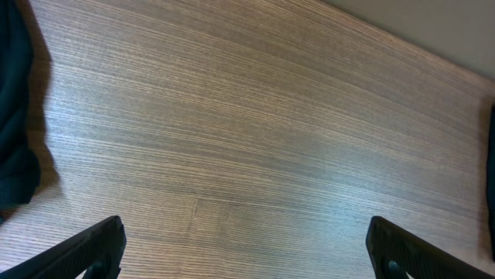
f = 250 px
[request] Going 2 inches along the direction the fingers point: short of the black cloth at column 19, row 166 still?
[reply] yes
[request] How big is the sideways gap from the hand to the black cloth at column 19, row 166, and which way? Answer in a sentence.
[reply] To line the gripper up with the black cloth at column 19, row 166, it needs to move 7.5 inches left.
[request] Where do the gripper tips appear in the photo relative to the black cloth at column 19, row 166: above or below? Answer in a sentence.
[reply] In the photo, the gripper tips are below the black cloth at column 19, row 166.
